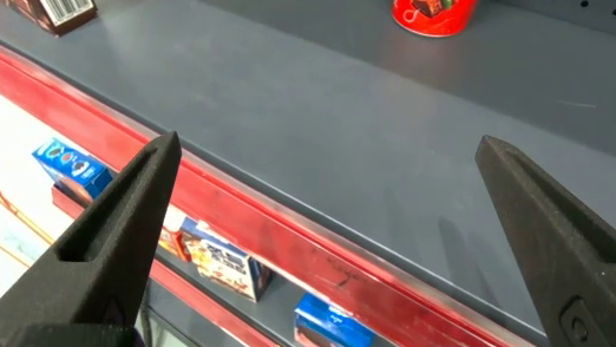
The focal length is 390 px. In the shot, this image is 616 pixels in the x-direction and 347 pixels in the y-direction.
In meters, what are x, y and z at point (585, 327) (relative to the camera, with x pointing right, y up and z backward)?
(0.054, -0.030, -0.076)

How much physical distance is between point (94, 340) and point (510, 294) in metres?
0.179

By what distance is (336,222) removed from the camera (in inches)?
7.76

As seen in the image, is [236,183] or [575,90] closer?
[236,183]

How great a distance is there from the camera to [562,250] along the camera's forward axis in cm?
8.2

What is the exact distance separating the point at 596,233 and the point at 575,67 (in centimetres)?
26.1

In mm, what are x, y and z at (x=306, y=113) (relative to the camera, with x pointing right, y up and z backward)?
(-1, 38, -242)

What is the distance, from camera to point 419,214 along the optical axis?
20.5 centimetres

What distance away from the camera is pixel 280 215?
191mm

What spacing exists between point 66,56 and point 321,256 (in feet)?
0.752

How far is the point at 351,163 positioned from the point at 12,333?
0.585 feet

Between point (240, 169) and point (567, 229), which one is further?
point (240, 169)

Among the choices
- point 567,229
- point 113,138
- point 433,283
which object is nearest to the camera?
point 567,229

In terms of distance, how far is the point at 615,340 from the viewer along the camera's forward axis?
0.069 meters

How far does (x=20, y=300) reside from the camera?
0.066m

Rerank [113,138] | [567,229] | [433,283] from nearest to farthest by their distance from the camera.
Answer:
[567,229] < [433,283] < [113,138]

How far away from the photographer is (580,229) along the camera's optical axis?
85 millimetres

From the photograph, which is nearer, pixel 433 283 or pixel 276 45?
pixel 433 283

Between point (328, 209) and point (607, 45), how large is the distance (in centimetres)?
27.3

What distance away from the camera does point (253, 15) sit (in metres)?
0.304

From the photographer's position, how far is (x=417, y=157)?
0.227 metres

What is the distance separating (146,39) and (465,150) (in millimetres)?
237

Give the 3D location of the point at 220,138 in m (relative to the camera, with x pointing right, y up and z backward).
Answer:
(-0.052, 0.021, -0.225)
